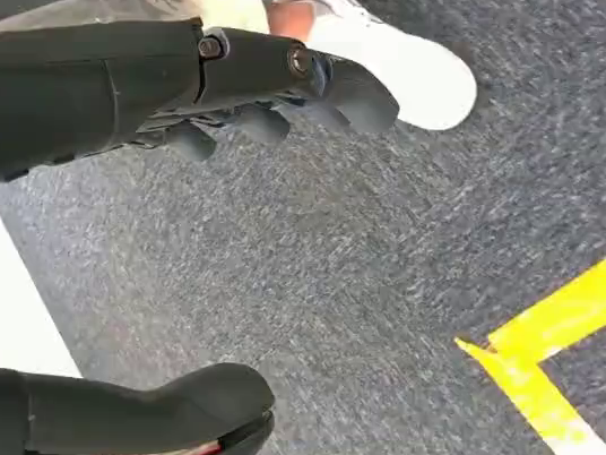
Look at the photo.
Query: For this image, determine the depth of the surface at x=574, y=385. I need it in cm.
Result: 60.6
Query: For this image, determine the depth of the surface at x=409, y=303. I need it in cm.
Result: 72.1
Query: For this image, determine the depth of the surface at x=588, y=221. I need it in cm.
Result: 56.6
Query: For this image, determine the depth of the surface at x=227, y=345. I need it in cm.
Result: 98.6
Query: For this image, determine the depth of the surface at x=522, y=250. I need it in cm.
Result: 61.4
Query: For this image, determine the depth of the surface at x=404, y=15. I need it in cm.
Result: 65.1
